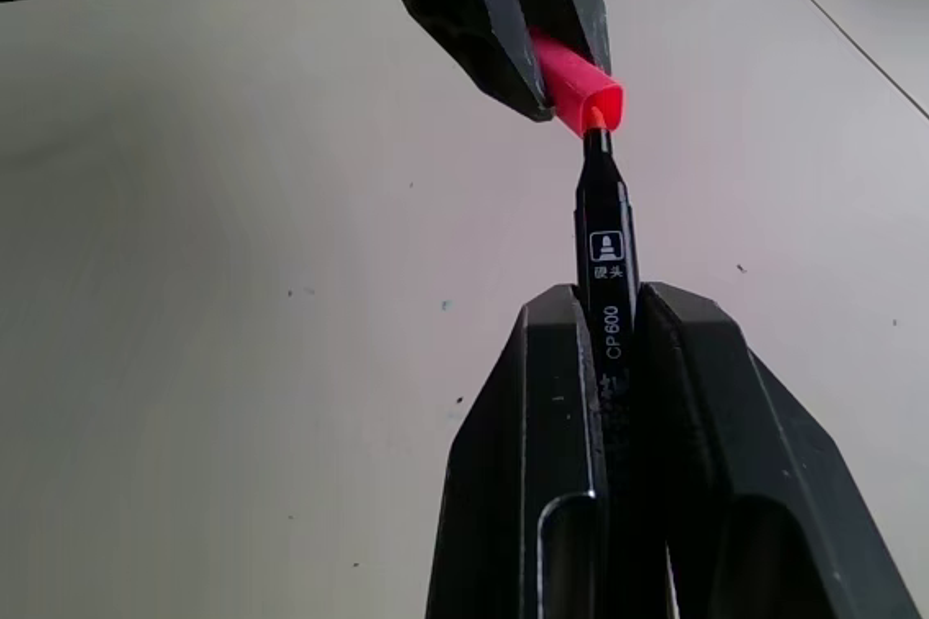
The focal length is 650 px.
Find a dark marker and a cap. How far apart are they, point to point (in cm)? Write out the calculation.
Dark marker: pixel (605, 262), depth: about 9.6 cm
Cap: pixel (582, 87), depth: about 11.1 cm
Gap across the image: about 3.0 cm
Depth gap = 11.1 - 9.6 = 1.5 cm
Distance = sqrt(gap across the image^2 + depth gap^2) = sqrt(3.0^2 + 1.5^2) = 3.4 cm
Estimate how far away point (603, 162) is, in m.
0.105
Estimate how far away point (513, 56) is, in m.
0.112
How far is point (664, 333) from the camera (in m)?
0.076
